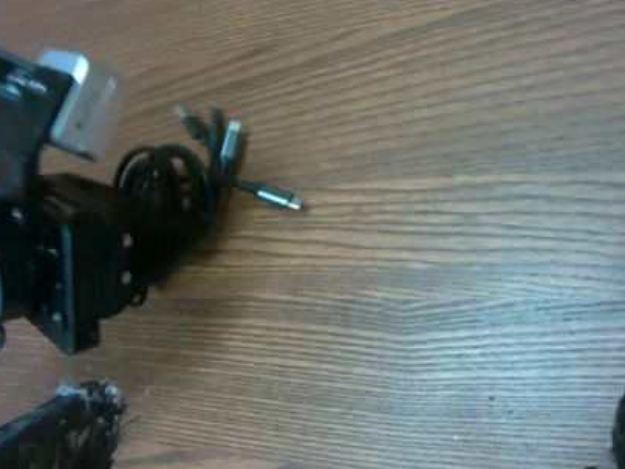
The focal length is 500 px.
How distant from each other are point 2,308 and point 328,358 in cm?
15.7

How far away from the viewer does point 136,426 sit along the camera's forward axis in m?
0.329

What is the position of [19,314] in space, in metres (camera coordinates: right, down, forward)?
(-0.132, 0.037, 0.246)

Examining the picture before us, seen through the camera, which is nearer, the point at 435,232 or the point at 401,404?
the point at 401,404

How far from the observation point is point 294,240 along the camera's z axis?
0.320 metres

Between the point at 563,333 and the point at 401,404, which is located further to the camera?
the point at 401,404

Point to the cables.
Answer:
(169, 184)

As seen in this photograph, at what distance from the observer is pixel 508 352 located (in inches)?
9.60

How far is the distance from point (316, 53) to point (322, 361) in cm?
21.5

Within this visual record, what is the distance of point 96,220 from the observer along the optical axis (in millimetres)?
238

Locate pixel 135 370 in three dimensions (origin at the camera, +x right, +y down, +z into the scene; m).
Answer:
(-0.113, 0.088, 0.343)

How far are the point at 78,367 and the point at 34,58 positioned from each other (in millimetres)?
319

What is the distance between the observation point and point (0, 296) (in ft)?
0.767

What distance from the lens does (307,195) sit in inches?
12.84

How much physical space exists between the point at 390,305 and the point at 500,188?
0.296 feet

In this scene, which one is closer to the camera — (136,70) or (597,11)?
(597,11)

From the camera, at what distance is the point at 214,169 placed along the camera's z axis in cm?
35.3

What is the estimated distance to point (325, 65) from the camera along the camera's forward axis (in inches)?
13.93
